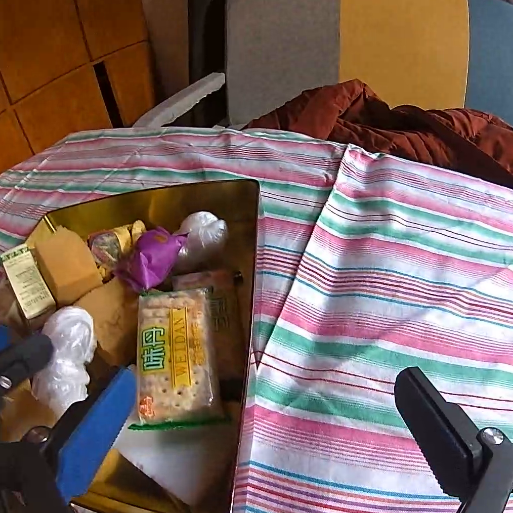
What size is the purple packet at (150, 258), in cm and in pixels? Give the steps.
Physical span ≈ 5.4 cm
Endpoints: (128, 286), (171, 234)
Apparent span = √((171 - 128)² + (286 - 234)²) = 67 px
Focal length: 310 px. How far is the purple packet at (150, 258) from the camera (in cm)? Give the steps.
Distance = focal length · physical span / apparent span = 310 · 5.4 / 67 = 25.0 cm
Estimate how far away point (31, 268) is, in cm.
21.3
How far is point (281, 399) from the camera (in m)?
0.20
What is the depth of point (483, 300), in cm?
23.0
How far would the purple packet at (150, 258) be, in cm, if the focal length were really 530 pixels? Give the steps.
Distance = focal length · physical span / apparent span = 530 · 5.4 / 67 = 42.7 cm
